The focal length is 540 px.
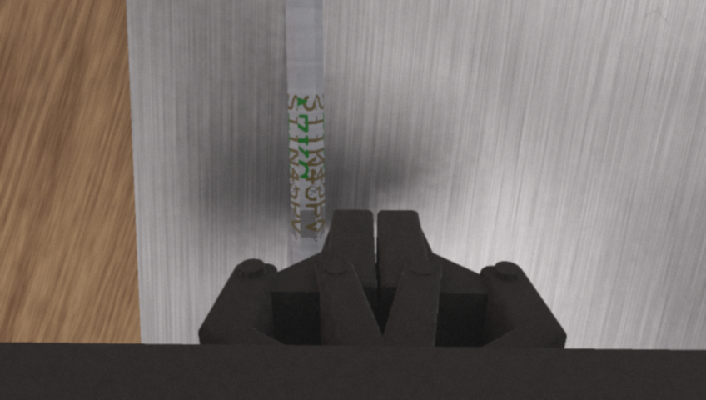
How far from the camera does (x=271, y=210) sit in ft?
0.482

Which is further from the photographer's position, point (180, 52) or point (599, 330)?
point (599, 330)

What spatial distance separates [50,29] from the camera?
0.130 meters

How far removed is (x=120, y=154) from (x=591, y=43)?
0.129 meters

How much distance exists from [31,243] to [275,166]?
0.225 ft

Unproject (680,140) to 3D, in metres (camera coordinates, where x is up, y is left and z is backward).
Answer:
(0.017, -0.095, -0.156)

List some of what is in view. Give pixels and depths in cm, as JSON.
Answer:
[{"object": "pencil", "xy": [305, 125], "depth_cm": 13.3}]

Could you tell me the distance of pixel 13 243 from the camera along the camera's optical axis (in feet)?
0.469

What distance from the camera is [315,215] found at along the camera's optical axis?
0.140 metres

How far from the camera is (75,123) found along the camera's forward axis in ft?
0.447

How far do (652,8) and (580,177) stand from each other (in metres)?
0.048

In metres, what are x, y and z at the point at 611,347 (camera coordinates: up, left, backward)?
(-0.048, -0.084, -0.174)

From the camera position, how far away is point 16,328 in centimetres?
15.0

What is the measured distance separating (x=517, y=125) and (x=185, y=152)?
9.0 cm

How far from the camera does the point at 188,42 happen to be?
5.21 inches

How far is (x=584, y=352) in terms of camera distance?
0.063 meters

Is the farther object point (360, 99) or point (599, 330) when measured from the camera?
point (599, 330)

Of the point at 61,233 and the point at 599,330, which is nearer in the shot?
the point at 61,233
